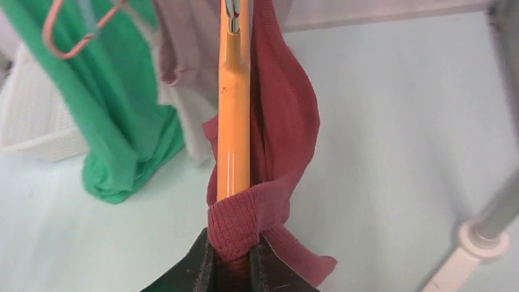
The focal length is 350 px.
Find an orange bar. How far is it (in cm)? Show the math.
Location: (233, 150)
Opposite edges: (219, 90), (249, 90)
Size in pixels = 249 - 219 = 30 px
Physical size ~ 1.1 cm
Distance = focal length * physical size / size in pixels = 350 * 1.1 / 30 = 12.8 cm
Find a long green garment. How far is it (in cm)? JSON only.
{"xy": [106, 84], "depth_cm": 41.7}
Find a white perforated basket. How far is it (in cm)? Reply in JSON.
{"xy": [38, 124], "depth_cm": 73.7}
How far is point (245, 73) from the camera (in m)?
0.129
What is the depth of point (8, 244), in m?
0.660
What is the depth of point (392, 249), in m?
0.494
